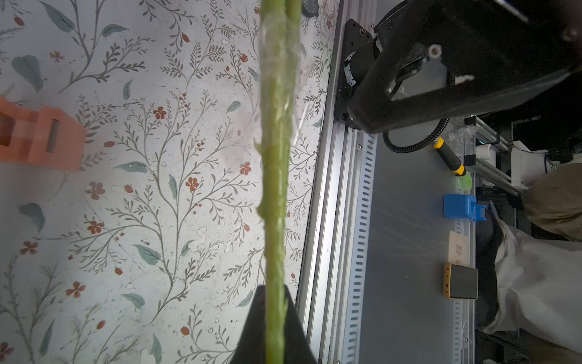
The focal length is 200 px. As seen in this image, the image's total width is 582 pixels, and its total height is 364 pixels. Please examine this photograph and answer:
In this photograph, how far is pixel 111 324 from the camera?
21.4 centimetres

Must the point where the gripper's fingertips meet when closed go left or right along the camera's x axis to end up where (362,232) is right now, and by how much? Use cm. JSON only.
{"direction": "right", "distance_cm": 16.1}

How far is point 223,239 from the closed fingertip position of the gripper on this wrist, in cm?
18.8

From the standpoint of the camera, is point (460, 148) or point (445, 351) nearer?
point (445, 351)

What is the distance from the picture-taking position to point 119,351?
0.707 feet

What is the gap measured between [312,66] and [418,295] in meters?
0.506

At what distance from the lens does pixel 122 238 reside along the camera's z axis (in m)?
0.222

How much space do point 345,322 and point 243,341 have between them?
1.196 feet

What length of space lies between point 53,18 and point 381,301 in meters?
0.602

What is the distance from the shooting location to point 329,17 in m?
0.382

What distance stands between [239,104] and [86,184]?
0.195 meters

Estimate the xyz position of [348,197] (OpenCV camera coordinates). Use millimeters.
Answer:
(132, 30, 375)

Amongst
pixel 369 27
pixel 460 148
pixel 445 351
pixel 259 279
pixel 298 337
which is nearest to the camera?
pixel 298 337

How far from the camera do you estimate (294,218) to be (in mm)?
319

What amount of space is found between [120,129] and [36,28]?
0.113 metres

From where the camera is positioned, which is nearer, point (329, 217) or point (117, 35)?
point (117, 35)

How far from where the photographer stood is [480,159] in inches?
24.46

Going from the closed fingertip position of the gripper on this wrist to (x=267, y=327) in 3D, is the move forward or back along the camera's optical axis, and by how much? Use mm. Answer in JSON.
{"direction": "back", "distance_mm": 32}

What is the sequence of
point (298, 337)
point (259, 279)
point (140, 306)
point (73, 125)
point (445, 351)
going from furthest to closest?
1. point (445, 351)
2. point (259, 279)
3. point (140, 306)
4. point (73, 125)
5. point (298, 337)

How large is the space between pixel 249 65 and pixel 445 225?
0.588 meters

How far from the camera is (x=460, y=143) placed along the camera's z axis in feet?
1.930

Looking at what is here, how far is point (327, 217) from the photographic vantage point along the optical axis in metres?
0.348

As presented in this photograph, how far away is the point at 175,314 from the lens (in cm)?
24.0

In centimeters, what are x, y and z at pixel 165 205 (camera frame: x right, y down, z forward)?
(-13.1, 2.8, 24.2)

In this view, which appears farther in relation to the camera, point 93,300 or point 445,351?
point 445,351

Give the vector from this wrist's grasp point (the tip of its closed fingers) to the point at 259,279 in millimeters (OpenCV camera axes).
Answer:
(-25, 80, 191)

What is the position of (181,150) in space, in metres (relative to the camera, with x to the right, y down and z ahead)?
(-0.118, -0.034, 0.253)
